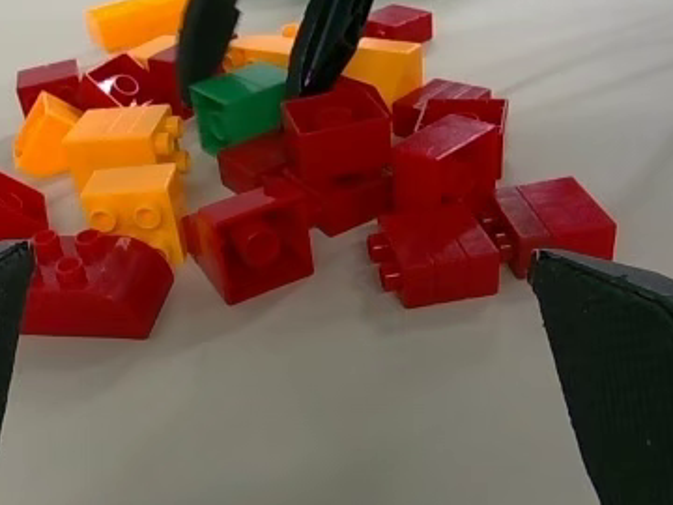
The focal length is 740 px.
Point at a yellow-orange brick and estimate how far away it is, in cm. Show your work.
Position in the image: (113, 137)
Endpoints: (65, 152), (179, 134)
Size in pixels = sqrt((179 - 65)^2 + (152 - 134)^2) = 115 px
Real size: about 4.5 cm
Distance from the camera = focal length * real size / size in pixels = 740 * 4.5 / 115 = 29.0 cm
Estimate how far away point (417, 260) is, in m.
0.211
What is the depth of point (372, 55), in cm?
32.6
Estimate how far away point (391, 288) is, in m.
0.216
